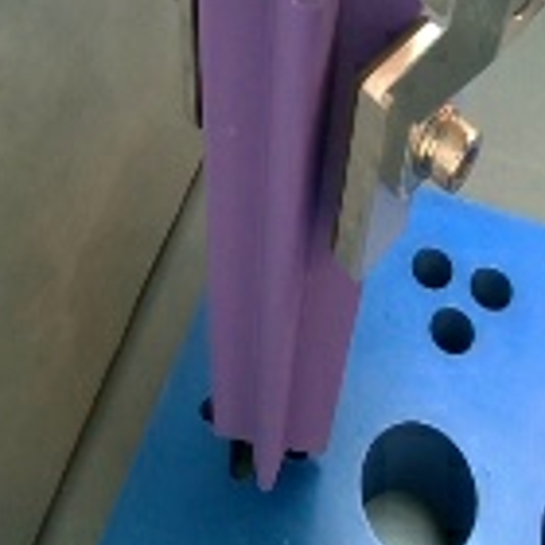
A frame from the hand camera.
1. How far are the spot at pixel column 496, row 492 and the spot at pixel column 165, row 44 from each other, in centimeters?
26.8 cm.
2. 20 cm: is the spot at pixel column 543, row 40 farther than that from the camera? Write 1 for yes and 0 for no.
1
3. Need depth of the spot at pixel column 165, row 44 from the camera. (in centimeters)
37.6 cm.
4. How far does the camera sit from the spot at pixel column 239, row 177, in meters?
0.159 m.
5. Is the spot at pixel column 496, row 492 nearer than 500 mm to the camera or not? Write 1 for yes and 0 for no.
1
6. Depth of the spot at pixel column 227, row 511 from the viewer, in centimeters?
22.8 cm.
